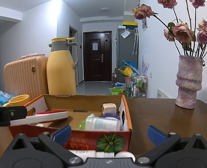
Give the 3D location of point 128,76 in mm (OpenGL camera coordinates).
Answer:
(551, 165, -2605)

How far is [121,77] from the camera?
306.3 centimetres

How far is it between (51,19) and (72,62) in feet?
8.921

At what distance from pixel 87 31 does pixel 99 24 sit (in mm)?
554

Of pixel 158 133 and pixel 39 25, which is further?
pixel 39 25

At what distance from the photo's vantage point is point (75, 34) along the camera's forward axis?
3927 mm

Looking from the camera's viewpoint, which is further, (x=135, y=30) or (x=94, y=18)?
(x=94, y=18)

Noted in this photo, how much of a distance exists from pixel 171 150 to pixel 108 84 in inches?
170.13

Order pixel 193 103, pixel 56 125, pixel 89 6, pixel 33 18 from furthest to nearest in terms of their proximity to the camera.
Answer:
pixel 89 6 > pixel 33 18 > pixel 193 103 > pixel 56 125

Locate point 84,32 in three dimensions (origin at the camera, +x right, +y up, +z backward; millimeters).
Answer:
(-797, 2145, -4507)

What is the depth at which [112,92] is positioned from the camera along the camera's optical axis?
2759 millimetres

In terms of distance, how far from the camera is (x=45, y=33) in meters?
2.506

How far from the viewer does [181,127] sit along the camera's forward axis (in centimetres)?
29.8

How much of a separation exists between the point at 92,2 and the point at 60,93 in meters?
3.406

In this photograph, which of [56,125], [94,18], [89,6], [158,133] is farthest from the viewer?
[94,18]

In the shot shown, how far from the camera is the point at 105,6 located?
315.7 cm

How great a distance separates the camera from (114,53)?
4.539 meters

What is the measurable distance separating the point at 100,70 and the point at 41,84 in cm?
425.6

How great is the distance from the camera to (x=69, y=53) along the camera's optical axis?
20.12 inches

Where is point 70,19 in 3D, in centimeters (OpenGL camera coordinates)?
(-106.5, 213.0, -325.8)

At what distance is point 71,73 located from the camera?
0.519 metres

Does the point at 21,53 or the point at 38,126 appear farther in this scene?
the point at 21,53

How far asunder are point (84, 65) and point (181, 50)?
4204 mm
